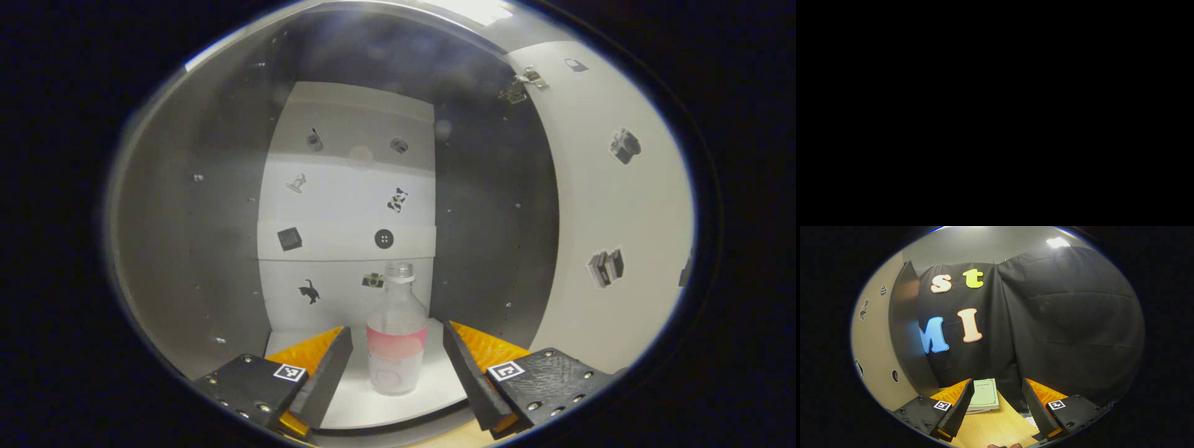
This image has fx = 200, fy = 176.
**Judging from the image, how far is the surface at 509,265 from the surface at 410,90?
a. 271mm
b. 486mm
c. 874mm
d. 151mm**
d. 151mm

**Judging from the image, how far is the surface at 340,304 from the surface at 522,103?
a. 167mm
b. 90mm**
a. 167mm

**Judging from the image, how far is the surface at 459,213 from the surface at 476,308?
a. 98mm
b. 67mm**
b. 67mm

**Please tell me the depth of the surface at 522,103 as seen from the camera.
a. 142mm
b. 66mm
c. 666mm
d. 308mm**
b. 66mm

